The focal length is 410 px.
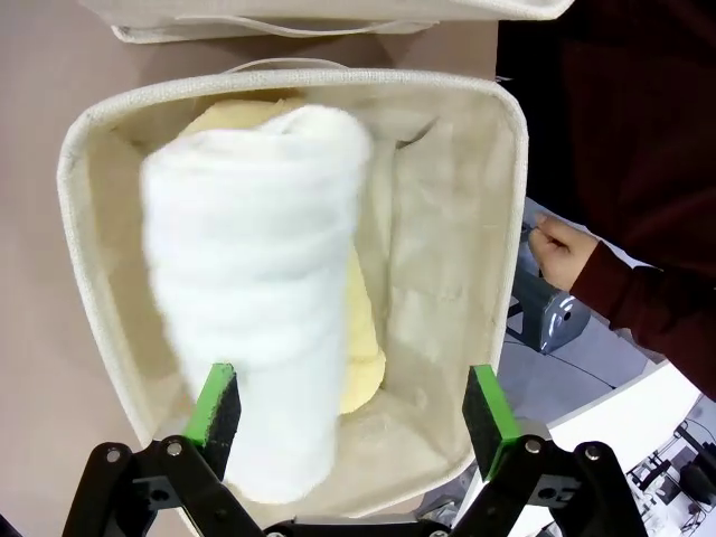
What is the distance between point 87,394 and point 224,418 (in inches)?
10.06

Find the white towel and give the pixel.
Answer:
[252,269]

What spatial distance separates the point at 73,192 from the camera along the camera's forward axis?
12.7 centimetres

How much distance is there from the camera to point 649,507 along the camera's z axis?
2.37 m

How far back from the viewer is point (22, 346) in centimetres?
24.1

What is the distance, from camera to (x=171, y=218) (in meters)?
0.14

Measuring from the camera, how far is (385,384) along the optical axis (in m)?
0.37

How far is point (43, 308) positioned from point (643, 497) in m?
3.90

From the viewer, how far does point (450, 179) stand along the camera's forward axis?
0.27 metres

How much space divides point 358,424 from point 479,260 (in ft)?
0.57

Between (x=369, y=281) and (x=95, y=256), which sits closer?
(x=95, y=256)

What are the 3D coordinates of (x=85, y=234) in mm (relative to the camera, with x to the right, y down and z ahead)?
(-110, -17, 137)

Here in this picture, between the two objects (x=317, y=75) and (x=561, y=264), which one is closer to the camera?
(x=317, y=75)

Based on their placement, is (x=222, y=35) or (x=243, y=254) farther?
(x=222, y=35)

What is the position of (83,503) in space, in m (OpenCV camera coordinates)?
(-0.062, 0.051, 0.066)

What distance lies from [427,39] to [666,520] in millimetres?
3967

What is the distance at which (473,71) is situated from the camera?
0.945 feet

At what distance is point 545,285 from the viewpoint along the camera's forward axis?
124.7 centimetres

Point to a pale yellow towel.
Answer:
[360,347]
